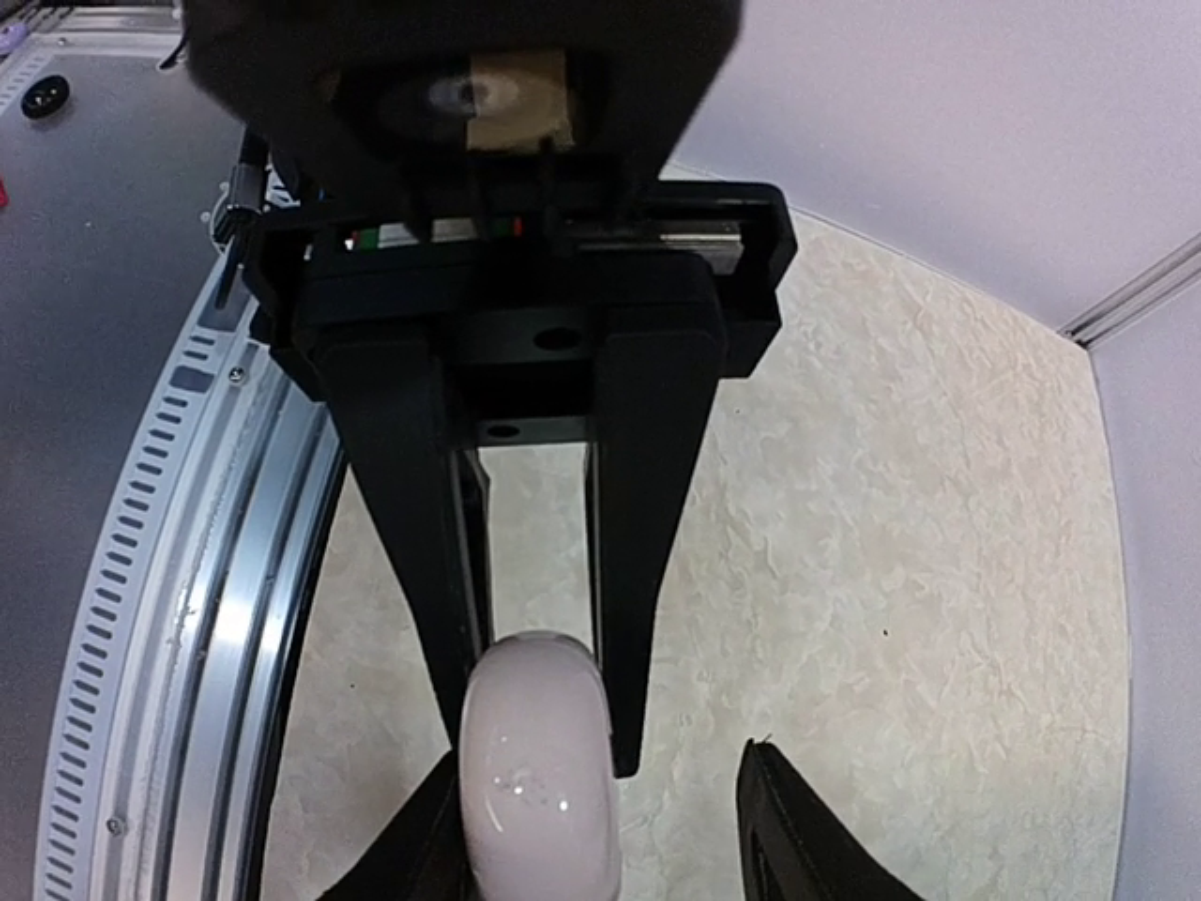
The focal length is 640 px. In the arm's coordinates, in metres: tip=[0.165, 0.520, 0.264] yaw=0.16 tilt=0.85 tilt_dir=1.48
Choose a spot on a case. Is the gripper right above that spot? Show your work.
Case: pixel (541, 779)
Spot straight below the gripper: (483, 720)
Offset right in the image ≈ -0.015 m (measured parallel to the ground, though from here the point appears right of the landing spot)
Offset up in the image ≈ 0.002 m
Image right, in the arm's axes = (cos(yaw), sin(yaw)) = (cos(0.16), sin(0.16)) = (0.987, 0.159)
Image up, in the arm's axes = (-sin(yaw), cos(yaw)) = (-0.159, 0.987)
Move = offset right * image right + offset up * image up = -0.015 * (0.987, 0.159) + 0.002 * (-0.159, 0.987) = (-0.015, 0.000) m
New position = tip + move = (0.165, 0.520) + (-0.015, 0.000) = (0.150, 0.520) m
Distance to move = sqrt((-0.015)^2 + 0.000^2) = 0.015 m
Lined up (within 0.02 m)? 0.015 < 0.02, so yes
